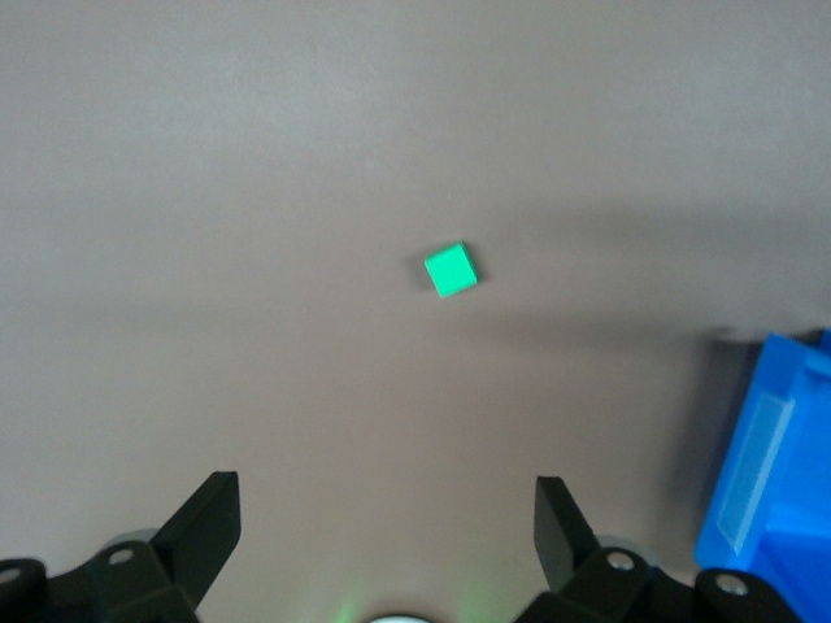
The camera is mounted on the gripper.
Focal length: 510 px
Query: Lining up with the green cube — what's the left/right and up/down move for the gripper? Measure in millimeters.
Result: Right: 38 mm, up: 79 mm.
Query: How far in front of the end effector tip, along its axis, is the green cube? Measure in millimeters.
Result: About 290 mm.
